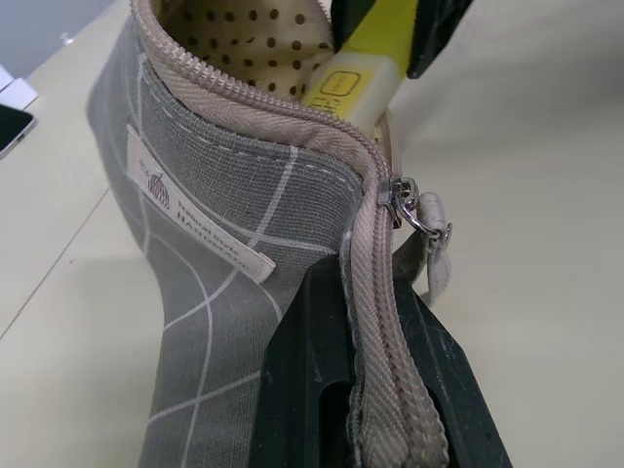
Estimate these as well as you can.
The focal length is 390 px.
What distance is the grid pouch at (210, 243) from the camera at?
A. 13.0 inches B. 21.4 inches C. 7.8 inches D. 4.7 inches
D.
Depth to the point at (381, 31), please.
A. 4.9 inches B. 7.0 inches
A.
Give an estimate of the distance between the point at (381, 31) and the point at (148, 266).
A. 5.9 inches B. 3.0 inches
A.
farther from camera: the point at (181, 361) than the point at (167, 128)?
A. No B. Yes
B.
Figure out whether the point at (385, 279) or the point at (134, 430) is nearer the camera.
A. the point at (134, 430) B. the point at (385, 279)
B.
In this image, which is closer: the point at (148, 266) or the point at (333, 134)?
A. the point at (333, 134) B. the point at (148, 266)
A.
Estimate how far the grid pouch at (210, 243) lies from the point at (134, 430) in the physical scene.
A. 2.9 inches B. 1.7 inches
A.
